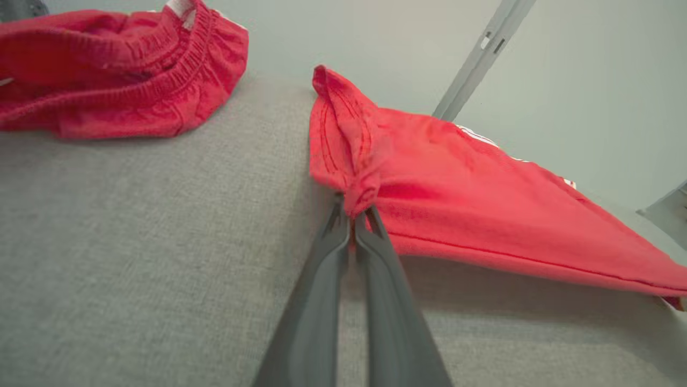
Question: distance from the point at <440, 47> to the point at <547, 339>? Use m. Round it. Return JSON.
Answer: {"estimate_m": 0.62}

Question: Is the point at <524, 91> out past 0.5m from the camera? Return JSON.
Answer: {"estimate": true}

Question: What distance is there between the point at <60, 229> and the point at <524, 91>? Use m. Round it. Return JSON.
Answer: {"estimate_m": 0.86}

Question: the depth at the point at <326, 203>? Use m. Round it. Return JSON.
Answer: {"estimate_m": 0.19}

